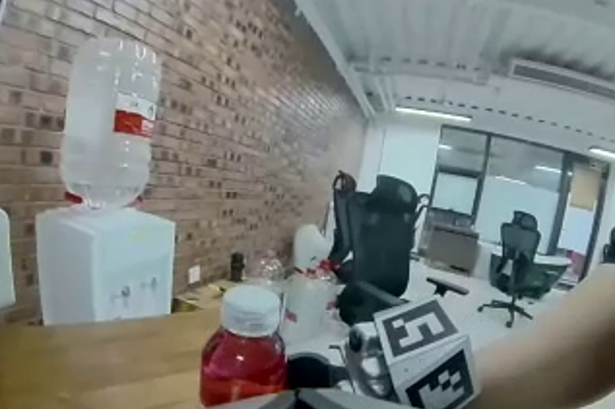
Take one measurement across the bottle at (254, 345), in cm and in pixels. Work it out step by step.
Real size ≈ 5.8 cm
Opposite edges: (206, 345), (284, 345)
Apparent size = 284 - 206 = 78 px
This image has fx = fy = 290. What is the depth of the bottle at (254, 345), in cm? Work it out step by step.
Depth = focal length × real size / apparent size = 290 × 5.8 / 78 = 21.6 cm
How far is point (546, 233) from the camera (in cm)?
388.7
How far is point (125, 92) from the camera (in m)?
0.65
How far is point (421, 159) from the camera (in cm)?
426.6
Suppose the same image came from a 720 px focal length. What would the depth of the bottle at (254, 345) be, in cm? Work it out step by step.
Depth = focal length × real size / apparent size = 720 × 5.8 / 78 = 53.5 cm
